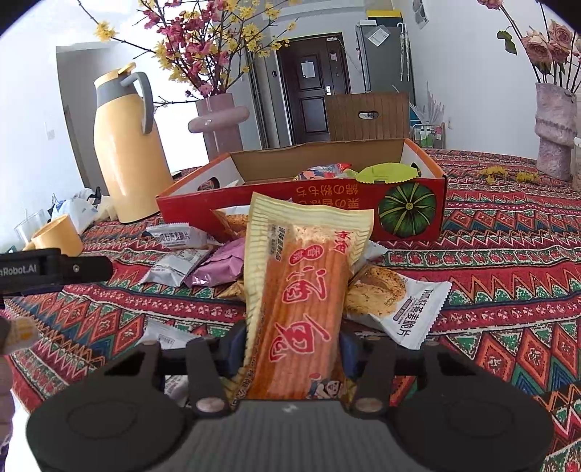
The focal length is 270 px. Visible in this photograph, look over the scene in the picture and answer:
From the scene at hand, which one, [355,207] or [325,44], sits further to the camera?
[325,44]

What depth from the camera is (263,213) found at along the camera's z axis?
0.173 m

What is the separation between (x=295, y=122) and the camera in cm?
434.4

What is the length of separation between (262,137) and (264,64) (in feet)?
4.211

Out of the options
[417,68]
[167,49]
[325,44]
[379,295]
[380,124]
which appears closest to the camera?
[379,295]

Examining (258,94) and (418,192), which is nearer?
(418,192)

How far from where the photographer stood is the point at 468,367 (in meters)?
0.065

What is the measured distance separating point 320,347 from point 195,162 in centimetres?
320.2

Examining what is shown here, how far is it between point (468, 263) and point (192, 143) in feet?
10.228

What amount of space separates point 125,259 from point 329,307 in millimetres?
317

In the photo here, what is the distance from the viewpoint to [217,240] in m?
0.308

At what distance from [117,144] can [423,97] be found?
8.742 feet

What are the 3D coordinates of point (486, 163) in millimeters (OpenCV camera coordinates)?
(463, -232, 483)

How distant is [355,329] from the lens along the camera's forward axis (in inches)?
6.98

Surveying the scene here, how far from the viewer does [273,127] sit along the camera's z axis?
3578 mm

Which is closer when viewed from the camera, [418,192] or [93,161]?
[418,192]

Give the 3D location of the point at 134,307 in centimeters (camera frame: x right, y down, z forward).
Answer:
(-15.6, 4.6, 23.5)

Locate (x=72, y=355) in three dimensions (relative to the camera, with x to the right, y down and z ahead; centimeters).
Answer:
(-20.7, 8.9, 18.1)

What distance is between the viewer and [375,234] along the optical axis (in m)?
0.263

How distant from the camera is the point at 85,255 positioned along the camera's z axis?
379 mm

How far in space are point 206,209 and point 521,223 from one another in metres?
0.394

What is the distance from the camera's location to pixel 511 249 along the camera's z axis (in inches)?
8.45

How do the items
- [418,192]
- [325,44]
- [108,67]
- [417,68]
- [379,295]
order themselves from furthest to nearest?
[325,44] > [108,67] > [417,68] > [418,192] > [379,295]
